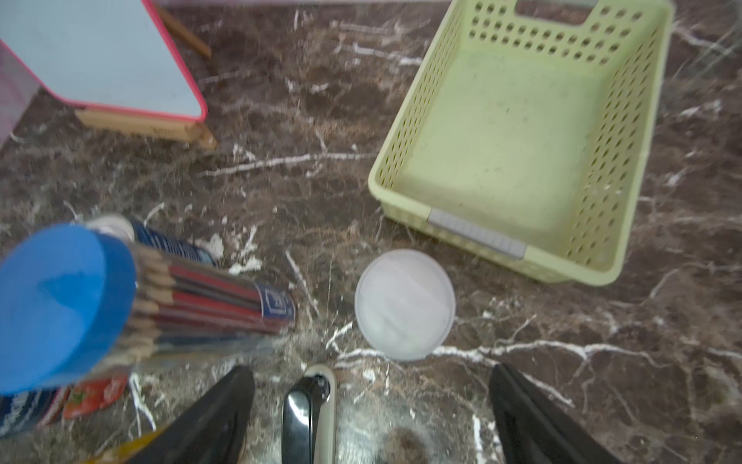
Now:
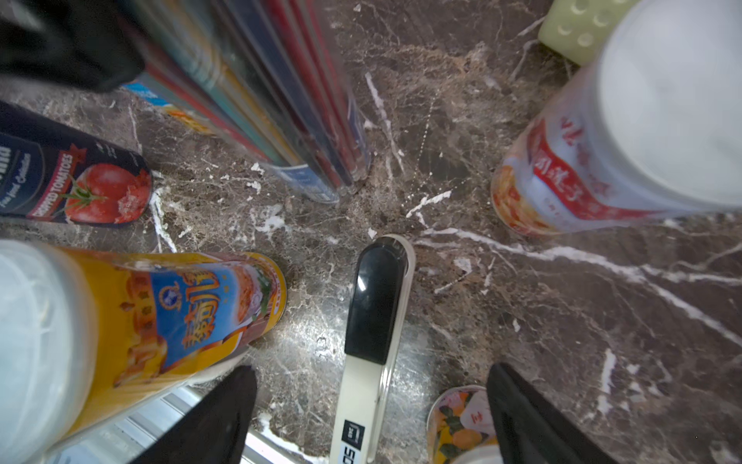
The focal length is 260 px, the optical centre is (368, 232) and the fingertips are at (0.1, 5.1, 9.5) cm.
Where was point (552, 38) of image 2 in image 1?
[391, 216]
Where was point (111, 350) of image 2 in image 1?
out of view
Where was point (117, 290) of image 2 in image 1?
out of view
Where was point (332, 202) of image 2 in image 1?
[272, 347]
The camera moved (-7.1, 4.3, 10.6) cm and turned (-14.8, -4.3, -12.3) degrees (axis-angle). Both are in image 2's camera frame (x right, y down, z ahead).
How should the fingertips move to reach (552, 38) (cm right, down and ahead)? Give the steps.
Same point in image 1: (391, 216)
Lens distortion: small
Corrected for the turn = (391, 216) rotated by (14.8, 4.3, 12.3) degrees = (423, 154)
Disparity in x = 423 - 552 = -129 px
Pixels from centre = 423 - 368 = 55 px
Depth = (focal length · move right - pixels from centre · move ahead) / disparity = (260 · (-7.1) - 55 · 10.6) / (-129) = (-1846 - 583) / (-129) = -2429 / (-129) = 18.8 cm
Right of the camera ≈ 13.4 cm
Down from the camera ≈ -13.1 cm
Offset = (right, down, depth) - fingertips = (13.4, -13.1, 18.8) - (0.1, 5.1, 9.5) = (13.3, -18.2, 9.3) cm
Between the fingers? no
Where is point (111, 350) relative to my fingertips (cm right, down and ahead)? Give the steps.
Same point in image 1: out of view, so can't triangulate
Estimated depth ≈ 8.7 cm
Right of the camera ≈ -8.6 cm
Down from the camera ≈ 3.7 cm
Offset = (right, down, depth) - fingertips = (-8.6, 3.7, 8.7) - (0.1, 5.1, 9.5) = (-8.7, -1.4, -0.8) cm
Between the fingers? no
